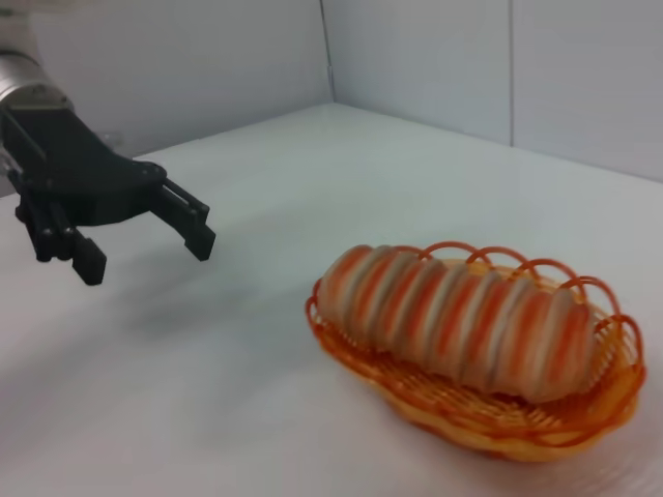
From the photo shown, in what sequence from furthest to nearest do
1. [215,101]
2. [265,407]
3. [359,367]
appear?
[215,101], [265,407], [359,367]

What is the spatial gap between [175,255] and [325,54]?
0.574 m

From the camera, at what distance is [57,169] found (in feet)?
1.319

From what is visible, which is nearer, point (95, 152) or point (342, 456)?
point (342, 456)

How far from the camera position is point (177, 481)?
0.333m

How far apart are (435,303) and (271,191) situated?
41.4 cm

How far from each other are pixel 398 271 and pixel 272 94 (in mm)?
738

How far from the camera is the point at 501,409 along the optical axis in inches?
12.81

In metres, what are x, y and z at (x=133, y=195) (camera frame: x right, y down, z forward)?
(-0.136, -0.036, 0.419)

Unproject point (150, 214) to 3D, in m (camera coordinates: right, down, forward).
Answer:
(-0.211, -0.039, 0.707)

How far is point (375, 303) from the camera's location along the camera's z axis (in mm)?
345

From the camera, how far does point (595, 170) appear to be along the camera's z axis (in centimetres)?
62.3

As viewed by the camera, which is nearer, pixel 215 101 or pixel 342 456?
pixel 342 456

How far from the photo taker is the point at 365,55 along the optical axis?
0.933 metres

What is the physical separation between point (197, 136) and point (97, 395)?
2.109 ft

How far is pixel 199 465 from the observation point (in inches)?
13.44

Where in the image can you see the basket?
(496, 415)

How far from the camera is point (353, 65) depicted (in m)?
0.975
